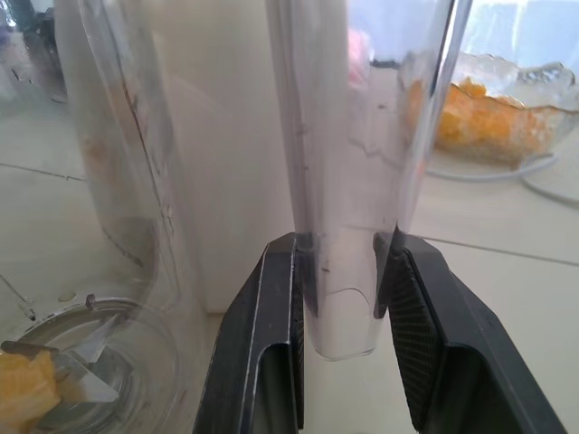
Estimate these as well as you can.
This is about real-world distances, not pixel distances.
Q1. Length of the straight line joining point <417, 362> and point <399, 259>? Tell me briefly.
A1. The estimated distance from point <399, 259> to point <417, 362> is 2.0 cm.

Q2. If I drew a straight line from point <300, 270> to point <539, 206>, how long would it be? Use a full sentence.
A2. The vector from point <300, 270> to point <539, 206> has a length of 28.7 cm.

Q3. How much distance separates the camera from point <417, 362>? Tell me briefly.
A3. Along the camera's viewing axis, point <417, 362> is 6.7 cm out.

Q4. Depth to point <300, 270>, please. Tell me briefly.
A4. The range from the camera to point <300, 270> is 7.4 cm.

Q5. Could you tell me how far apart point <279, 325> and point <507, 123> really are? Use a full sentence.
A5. The direct distance between point <279, 325> and point <507, 123> works out to 32.5 cm.

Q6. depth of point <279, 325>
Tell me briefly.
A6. The camera sees point <279, 325> at a depth of 6.1 cm.

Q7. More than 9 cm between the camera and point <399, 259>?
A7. no

